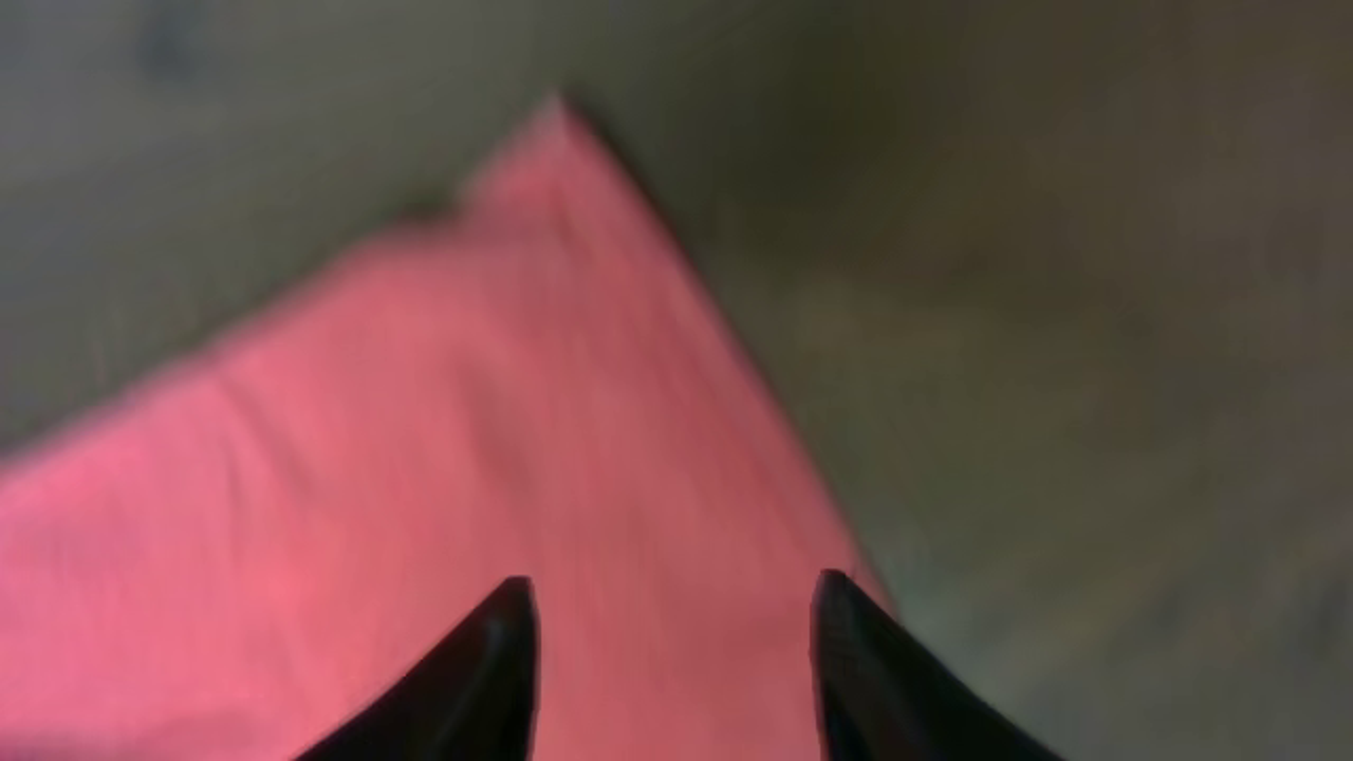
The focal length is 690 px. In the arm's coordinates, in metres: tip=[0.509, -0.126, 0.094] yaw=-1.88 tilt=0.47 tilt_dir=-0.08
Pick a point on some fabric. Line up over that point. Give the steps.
Fabric: pixel (487, 415)
Going straight down, the gripper lands at: (712, 510)
Offset right in the picture ≈ -0.067 m
Offset up in the picture ≈ 0.027 m
Picture right, in the arm's axes = (cos(yaw), sin(yaw)) = (cos(-1.88), sin(-1.88)) = (-0.304, -0.953)
Picture up, in the arm's axes = (-sin(yaw), cos(yaw)) = (0.953, -0.304)
Move = offset right × picture right + offset up × picture up = -0.067 × (-0.304, -0.953) + 0.027 × (0.953, -0.304) = (0.046, 0.056) m
Goal = tip + move = (0.509, -0.126) + (0.046, 0.056) = (0.555, -0.070) m
Length of the move = √(0.046² + 0.056²) = 0.072 m
Lined up to begin with (within 0.02 m)? 0.072 ≥ 0.02, so no
